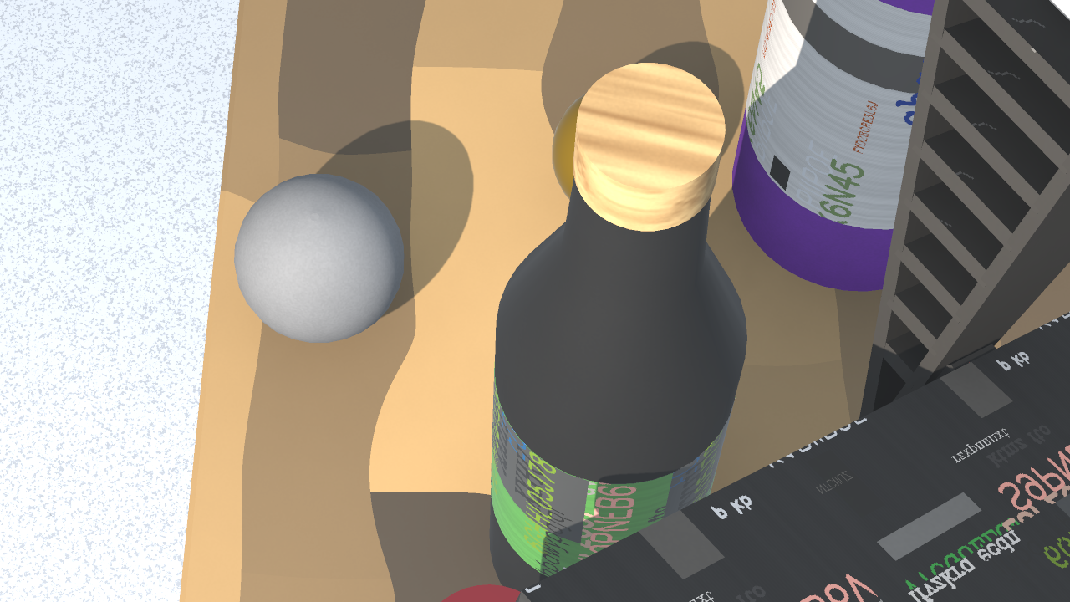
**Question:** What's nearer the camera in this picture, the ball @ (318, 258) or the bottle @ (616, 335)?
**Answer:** bottle

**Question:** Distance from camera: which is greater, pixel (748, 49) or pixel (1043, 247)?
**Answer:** pixel (748, 49)

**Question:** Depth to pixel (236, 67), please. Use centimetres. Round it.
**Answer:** 73

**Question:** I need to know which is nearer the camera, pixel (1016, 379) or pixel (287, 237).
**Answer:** pixel (1016, 379)

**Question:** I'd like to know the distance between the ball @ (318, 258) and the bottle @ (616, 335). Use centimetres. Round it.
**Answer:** 17

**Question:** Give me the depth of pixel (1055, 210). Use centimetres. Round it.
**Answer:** 32

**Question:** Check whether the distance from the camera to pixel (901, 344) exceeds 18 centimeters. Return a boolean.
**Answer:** true

